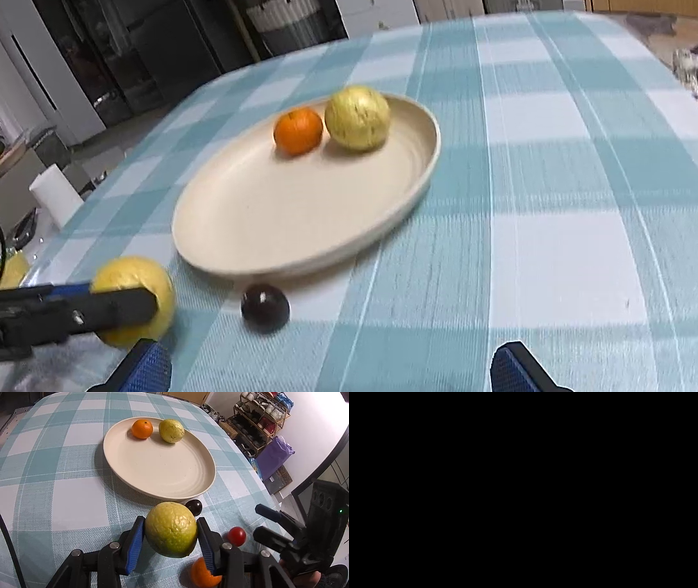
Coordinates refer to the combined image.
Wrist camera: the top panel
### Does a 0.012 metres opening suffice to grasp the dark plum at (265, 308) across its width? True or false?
false

